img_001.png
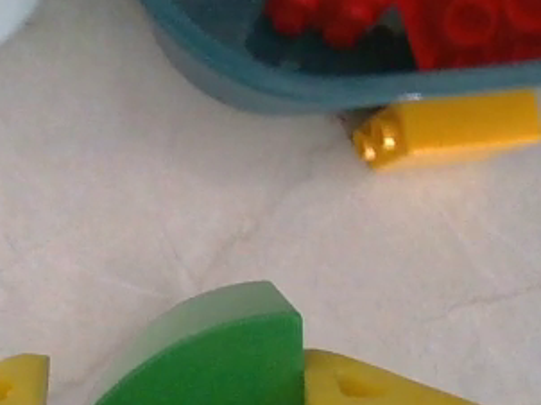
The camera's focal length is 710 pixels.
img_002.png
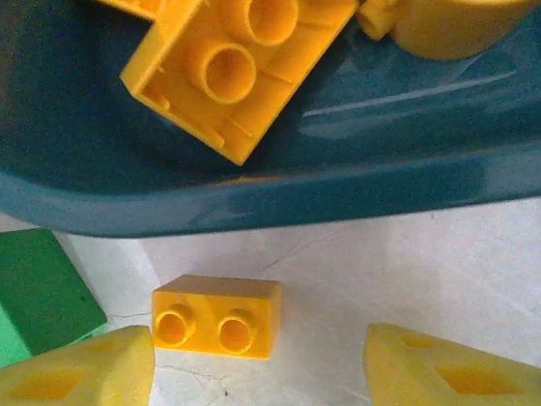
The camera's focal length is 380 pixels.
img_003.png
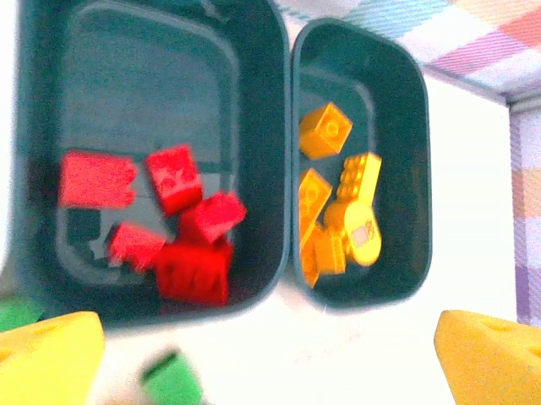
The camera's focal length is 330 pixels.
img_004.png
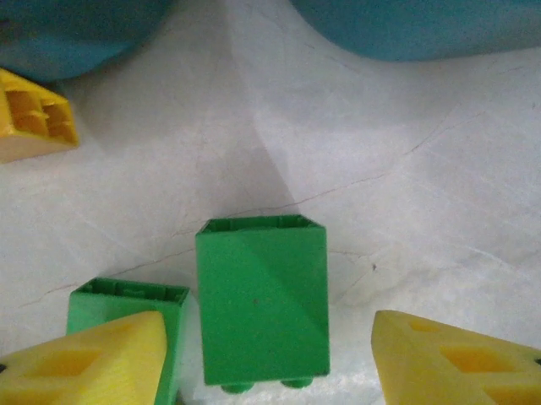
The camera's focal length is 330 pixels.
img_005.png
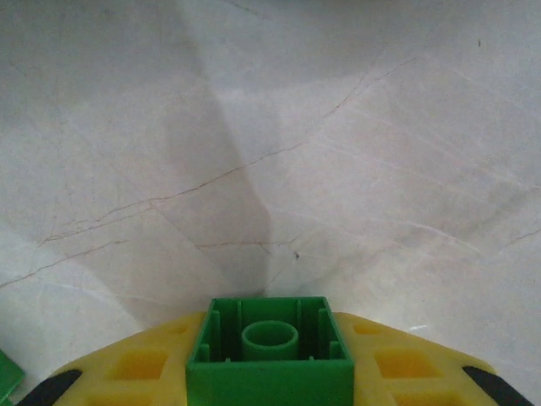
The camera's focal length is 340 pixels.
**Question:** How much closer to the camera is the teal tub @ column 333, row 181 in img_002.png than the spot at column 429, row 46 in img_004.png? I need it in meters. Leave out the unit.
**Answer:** 0.041

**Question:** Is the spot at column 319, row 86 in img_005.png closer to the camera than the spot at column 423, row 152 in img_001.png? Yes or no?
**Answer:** yes

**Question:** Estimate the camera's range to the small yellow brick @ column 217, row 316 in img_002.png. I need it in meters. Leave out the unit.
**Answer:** 0.095

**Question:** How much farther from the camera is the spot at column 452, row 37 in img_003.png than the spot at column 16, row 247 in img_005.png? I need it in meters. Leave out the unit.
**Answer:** 0.313

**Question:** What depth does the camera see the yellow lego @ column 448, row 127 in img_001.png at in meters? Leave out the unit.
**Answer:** 0.194

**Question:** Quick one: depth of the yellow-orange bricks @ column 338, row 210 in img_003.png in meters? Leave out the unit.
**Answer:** 0.321

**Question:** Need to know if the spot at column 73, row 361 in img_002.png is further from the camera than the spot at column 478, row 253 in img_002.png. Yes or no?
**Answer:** no

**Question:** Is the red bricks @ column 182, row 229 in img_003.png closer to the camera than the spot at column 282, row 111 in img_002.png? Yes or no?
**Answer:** no

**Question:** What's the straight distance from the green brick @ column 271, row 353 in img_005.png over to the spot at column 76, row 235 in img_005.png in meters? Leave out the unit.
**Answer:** 0.059

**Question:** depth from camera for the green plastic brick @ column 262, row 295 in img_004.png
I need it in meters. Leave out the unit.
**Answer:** 0.081

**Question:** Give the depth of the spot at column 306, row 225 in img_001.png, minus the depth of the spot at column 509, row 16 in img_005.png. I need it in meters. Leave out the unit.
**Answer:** 0.121

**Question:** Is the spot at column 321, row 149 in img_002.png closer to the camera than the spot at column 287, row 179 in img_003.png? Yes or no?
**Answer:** yes

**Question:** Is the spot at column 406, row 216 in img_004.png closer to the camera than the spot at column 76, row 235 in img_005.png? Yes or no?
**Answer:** no

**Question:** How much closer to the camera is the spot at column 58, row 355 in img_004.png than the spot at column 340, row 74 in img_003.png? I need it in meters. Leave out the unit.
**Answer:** 0.280

